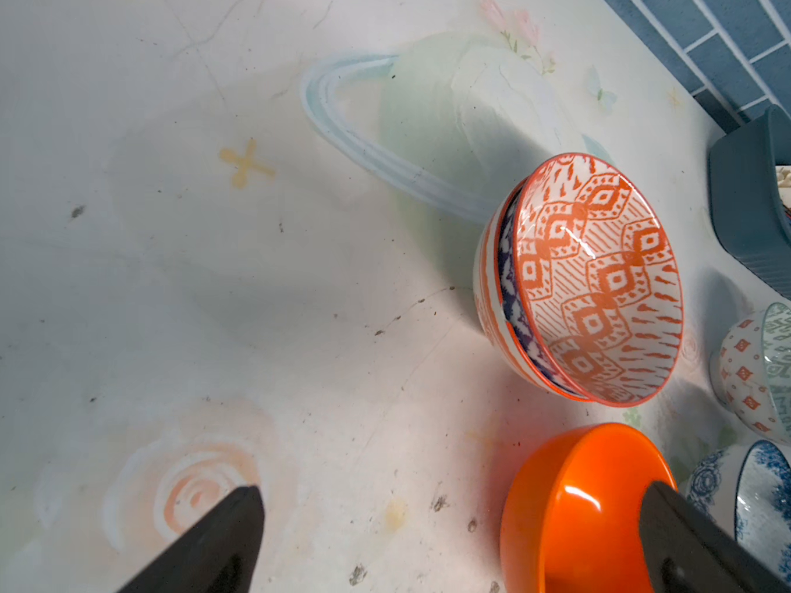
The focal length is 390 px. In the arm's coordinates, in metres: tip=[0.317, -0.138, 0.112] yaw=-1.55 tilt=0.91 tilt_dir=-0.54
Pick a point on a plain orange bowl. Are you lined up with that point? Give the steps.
Plain orange bowl: at (574, 505)
Going straight down, the gripper lands at: (322, 439)
Gap right in the image: about 0.150 m
Gap up in the image: about -0.045 m
Image right, in the arm's axes = (cos(yaw), sin(yaw)) = (cos(-1.55), sin(-1.55)) = (0.021, -1.000)
Image up, in the arm's axes = (-sin(yaw), cos(yaw)) = (1.000, 0.021)
Move = gap right * image right + gap up * image up = 0.150 * (0.021, -1.000) + (-0.045) * (1.000, 0.021) = (-0.042, -0.151) m
New position = tip + move = (0.317, -0.138) + (-0.042, -0.151) = (0.275, -0.289) m
Distance to move = sqrt((-0.042)^2 + (-0.151)^2) = 0.157 m
Lined up (within 0.02 m)? 0.157 >= 0.02, so no
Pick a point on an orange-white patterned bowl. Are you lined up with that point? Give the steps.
Orange-white patterned bowl: at (598, 280)
Going straight down, the gripper lands at: (322, 439)
Gap right in the image: about 0.149 m
Gap up in the image: about 0.079 m
Image right, in the arm's axes = (cos(yaw), sin(yaw)) = (cos(-1.55), sin(-1.55)) = (0.021, -1.000)
Image up, in the arm's axes = (-sin(yaw), cos(yaw)) = (1.000, 0.021)
Move = gap right * image right + gap up * image up = 0.149 * (0.021, -1.000) + 0.079 * (1.000, 0.021) = (0.082, -0.147) m
New position = tip + move = (0.317, -0.138) + (0.082, -0.147) = (0.399, -0.285) m
Distance to move = sqrt(0.082^2 + (-0.147)^2) = 0.168 m
Lined up (within 0.02 m)? 0.168 >= 0.02, so no
